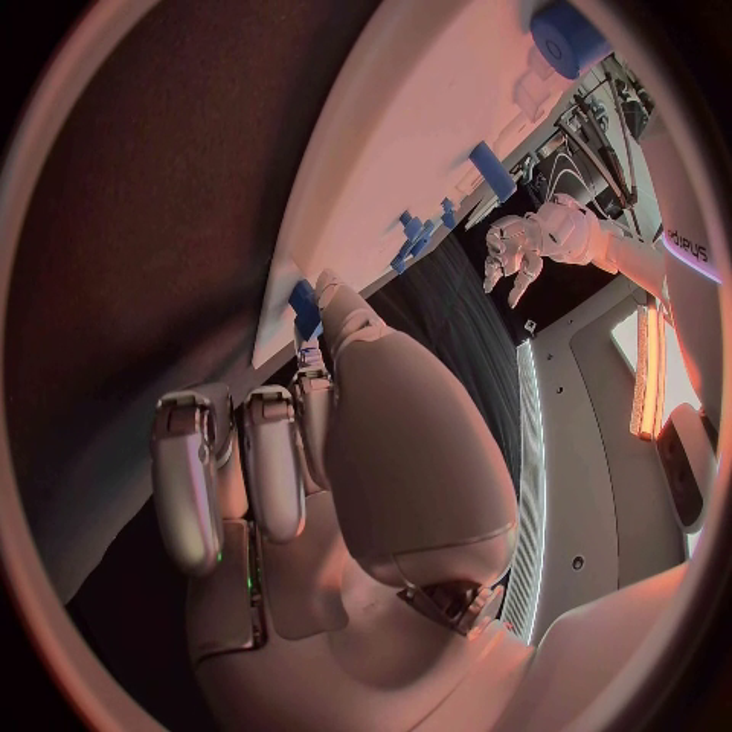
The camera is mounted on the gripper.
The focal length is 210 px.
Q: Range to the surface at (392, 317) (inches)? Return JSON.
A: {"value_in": 37.8}
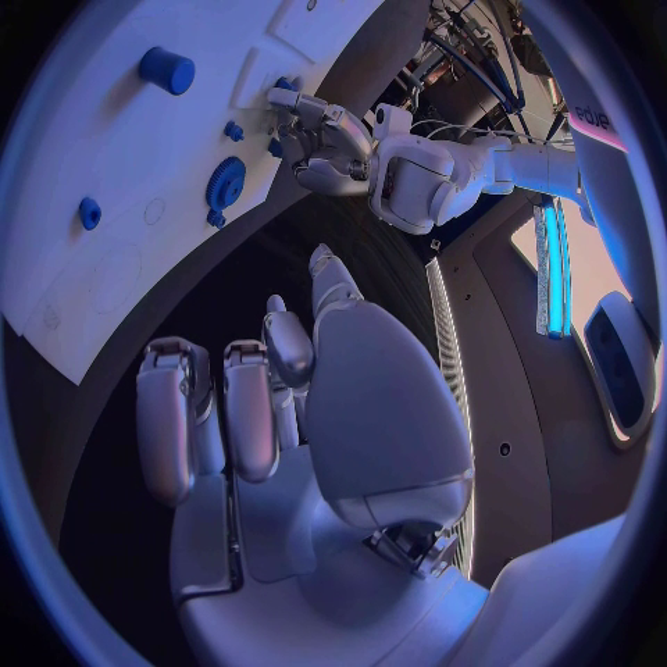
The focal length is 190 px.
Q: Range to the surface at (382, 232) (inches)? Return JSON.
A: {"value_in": 77.7}
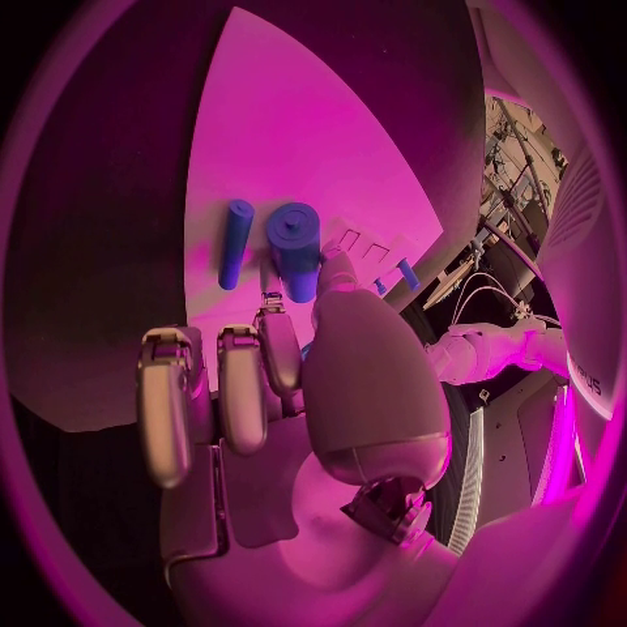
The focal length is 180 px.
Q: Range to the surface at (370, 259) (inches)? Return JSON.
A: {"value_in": 6.8}
